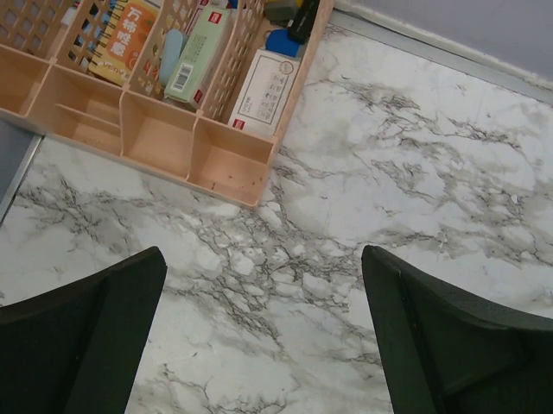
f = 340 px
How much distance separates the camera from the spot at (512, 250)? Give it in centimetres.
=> The depth is 42.6 centimetres.
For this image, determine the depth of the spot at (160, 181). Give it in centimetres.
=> Depth: 41.9 centimetres.
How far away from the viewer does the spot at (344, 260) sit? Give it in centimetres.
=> The spot at (344, 260) sits about 41.6 centimetres away.
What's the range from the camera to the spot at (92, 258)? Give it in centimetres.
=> The spot at (92, 258) sits about 40.4 centimetres away.
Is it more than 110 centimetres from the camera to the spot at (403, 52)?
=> No.
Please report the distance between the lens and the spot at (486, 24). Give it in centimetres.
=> Close to 42.5 centimetres.
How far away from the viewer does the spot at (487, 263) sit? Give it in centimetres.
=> Roughly 42.2 centimetres.
